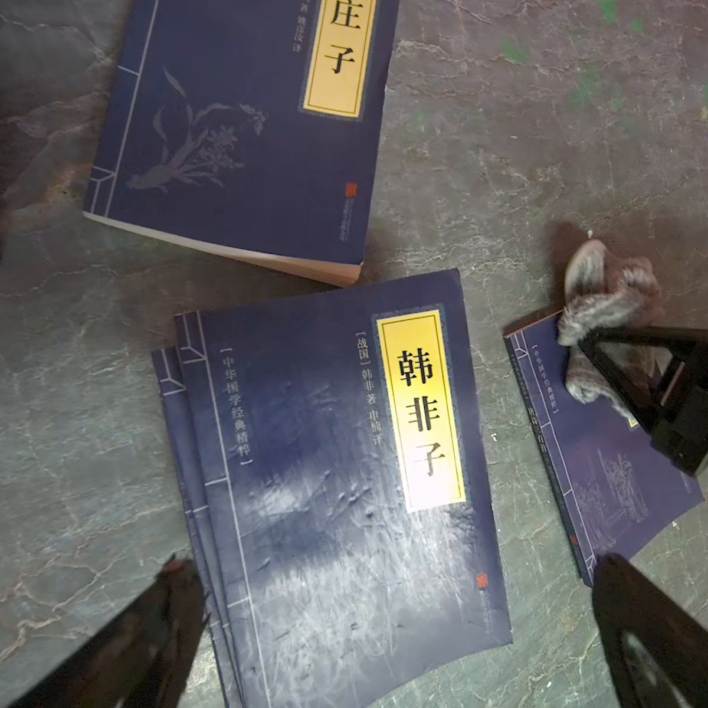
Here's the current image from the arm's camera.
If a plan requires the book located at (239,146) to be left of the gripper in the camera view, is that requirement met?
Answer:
yes
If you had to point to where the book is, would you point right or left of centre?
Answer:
left
